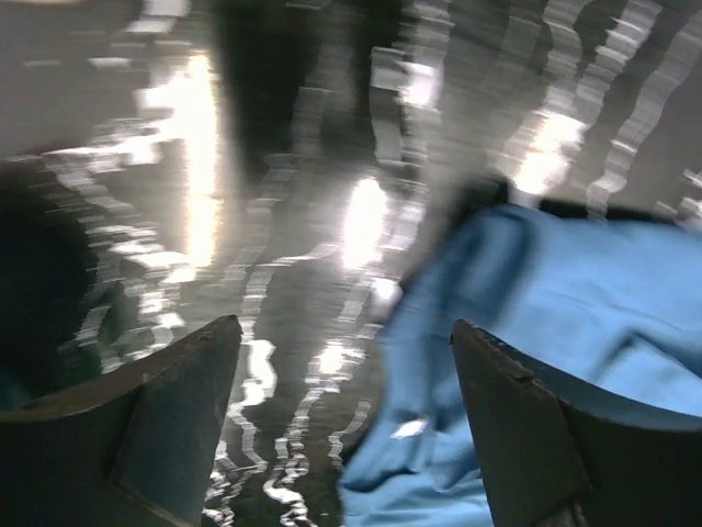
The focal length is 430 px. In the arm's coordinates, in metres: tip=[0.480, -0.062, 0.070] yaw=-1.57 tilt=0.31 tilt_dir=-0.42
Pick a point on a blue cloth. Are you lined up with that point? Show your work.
Blue cloth: pixel (598, 299)
Where the gripper would land: (332, 243)
Offset right in the image ≈ 0.134 m
Offset up in the image ≈ -0.031 m
Image right, in the arm's axes = (cos(yaw), sin(yaw)) = (cos(-1.57), sin(-1.57)) = (0.001, -1.000)
Image up, in the arm's axes = (-sin(yaw), cos(yaw)) = (1.000, 0.001)
Move = offset right · image right + offset up · image up = 0.134 · (0.001, -1.000) + (-0.031) · (1.000, 0.001) = (-0.031, -0.134) m
New position = tip + move = (0.480, -0.062) + (-0.031, -0.134) = (0.449, -0.196) m
Length of the move = √((-0.031)² + (-0.134)²) = 0.138 m
Lined up (within 0.02 m)? 0.138 ≥ 0.02, so no
